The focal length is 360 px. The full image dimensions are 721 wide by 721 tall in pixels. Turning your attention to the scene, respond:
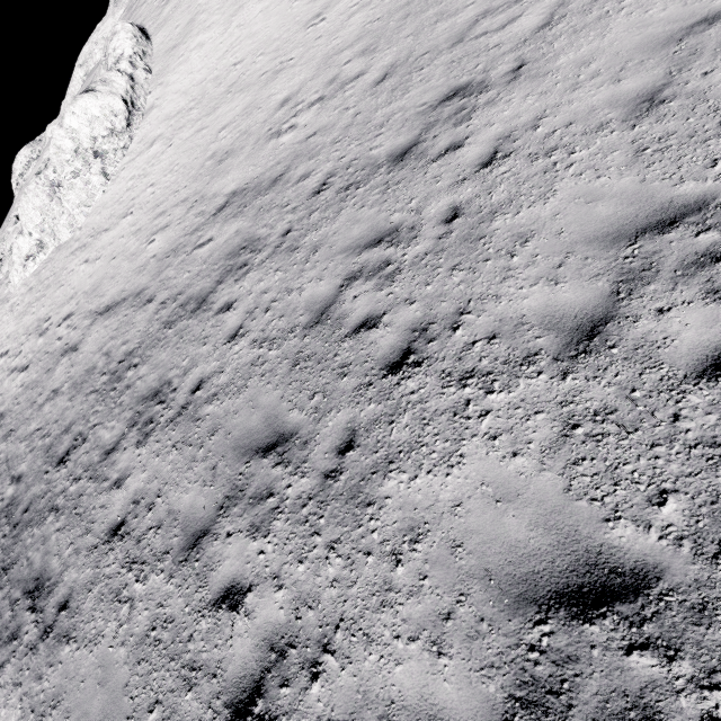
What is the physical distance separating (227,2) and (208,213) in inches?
564

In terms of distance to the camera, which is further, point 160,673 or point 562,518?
point 160,673

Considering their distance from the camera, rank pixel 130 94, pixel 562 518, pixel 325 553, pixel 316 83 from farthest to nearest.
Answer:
pixel 130 94 > pixel 316 83 > pixel 325 553 > pixel 562 518

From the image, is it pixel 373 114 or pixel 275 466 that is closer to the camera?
pixel 275 466

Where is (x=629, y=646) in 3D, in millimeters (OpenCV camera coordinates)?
(1958, 2081, 2627)

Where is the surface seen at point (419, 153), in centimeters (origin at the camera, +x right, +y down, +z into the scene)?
(123, -428, 747)

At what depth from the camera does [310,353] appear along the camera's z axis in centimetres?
611

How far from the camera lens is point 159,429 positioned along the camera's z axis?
7.29 meters

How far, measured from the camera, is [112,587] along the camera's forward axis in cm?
568

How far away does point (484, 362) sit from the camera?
4.37 m

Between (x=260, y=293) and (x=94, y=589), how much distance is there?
19.6 feet

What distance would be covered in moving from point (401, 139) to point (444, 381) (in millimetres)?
6368

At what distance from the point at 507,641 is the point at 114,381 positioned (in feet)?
33.8

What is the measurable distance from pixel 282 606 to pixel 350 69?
13617 millimetres

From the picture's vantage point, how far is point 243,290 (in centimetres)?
826

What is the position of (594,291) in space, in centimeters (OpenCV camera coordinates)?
(271, -80, 418)

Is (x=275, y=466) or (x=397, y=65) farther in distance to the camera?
(x=397, y=65)

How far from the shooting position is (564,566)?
3037 mm

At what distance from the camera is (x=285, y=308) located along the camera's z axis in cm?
714

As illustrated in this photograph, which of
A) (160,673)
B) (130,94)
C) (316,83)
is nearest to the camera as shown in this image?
(160,673)

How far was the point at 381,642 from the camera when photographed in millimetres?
3375

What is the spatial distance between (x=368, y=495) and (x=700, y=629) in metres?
2.85

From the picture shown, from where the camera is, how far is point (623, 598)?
109 inches
